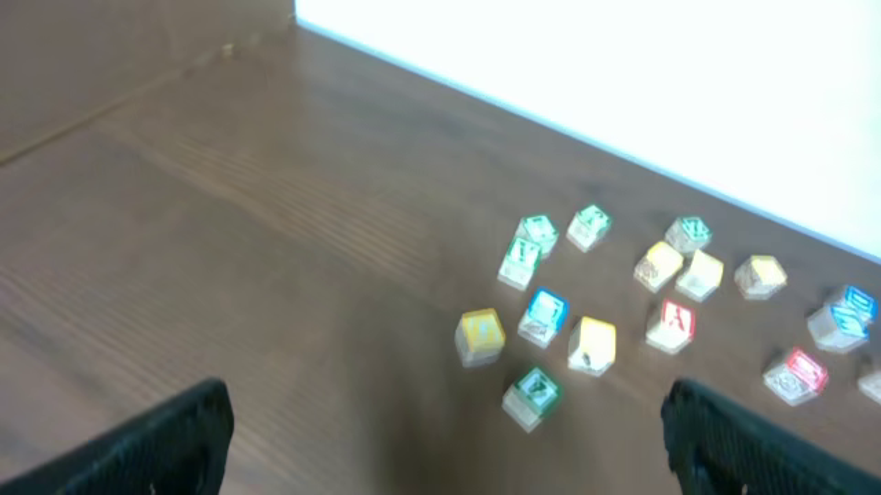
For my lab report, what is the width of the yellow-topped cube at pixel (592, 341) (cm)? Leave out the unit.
3.6
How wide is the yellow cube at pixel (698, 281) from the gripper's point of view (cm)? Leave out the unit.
3.2
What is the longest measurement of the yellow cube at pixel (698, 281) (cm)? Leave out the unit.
4.6
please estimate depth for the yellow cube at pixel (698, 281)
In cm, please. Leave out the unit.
44.7
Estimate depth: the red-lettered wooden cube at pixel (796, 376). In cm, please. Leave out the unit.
38.5
